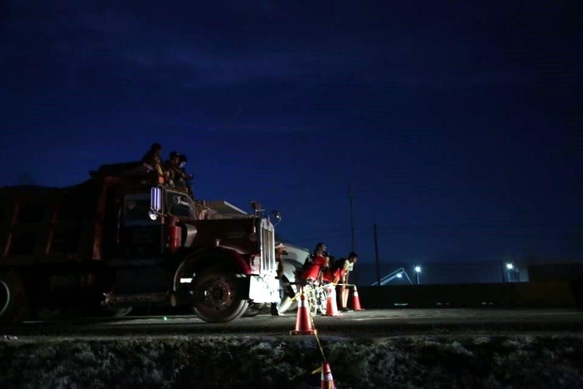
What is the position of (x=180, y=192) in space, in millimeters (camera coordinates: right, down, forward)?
(-2411, -46, 12414)

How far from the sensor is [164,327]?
33.0 feet

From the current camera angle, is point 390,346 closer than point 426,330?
Yes

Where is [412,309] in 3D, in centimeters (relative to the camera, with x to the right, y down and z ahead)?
(345, 328, 1627)

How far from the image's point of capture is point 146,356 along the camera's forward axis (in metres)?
6.36

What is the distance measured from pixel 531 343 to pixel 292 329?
3807 mm

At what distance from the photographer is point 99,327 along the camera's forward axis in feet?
35.1

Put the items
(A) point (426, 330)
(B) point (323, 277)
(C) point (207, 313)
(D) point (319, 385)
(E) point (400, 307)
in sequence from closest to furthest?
1. (D) point (319, 385)
2. (A) point (426, 330)
3. (C) point (207, 313)
4. (B) point (323, 277)
5. (E) point (400, 307)

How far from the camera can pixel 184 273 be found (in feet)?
37.1

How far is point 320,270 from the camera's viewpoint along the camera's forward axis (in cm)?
1378

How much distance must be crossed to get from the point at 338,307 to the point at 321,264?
10.3 feet

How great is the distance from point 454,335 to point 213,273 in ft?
18.3

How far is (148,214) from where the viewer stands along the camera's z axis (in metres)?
11.9

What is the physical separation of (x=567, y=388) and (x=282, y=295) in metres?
9.18

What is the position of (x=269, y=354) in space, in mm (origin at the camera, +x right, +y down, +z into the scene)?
(-237, 1714, 6113)

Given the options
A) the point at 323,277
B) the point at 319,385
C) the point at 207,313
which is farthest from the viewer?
the point at 323,277

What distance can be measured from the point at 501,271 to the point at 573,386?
92.2ft

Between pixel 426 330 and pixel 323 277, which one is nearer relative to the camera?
pixel 426 330

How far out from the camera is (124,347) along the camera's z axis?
666 centimetres

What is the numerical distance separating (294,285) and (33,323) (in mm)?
6252

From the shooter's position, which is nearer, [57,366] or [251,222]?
[57,366]

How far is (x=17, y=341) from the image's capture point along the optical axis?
725cm

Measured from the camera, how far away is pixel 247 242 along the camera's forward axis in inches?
467
